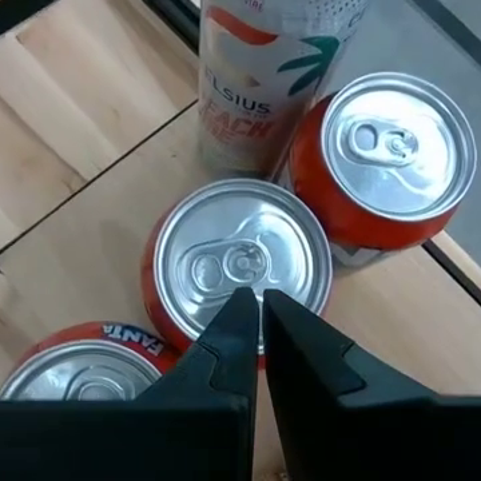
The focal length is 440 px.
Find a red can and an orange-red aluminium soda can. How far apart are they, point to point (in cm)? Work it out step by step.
Red can: pixel (100, 360), depth ~ 12.4 cm
Orange-red aluminium soda can: pixel (382, 154), depth ~ 14.5 cm
Gap in the image plane ~ 10.8 cm
Depth gap = 14.5 - 12.4 = 2.1 cm
Distance = sqrt(gap in the image plane**2 + depth gap**2) = sqrt(10.8**2 + 2.1**2) = 11.0 cm
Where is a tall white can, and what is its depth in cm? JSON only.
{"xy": [273, 40], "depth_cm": 13.3}
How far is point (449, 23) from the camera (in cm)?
136.5
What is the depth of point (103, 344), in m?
0.12
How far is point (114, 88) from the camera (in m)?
0.33
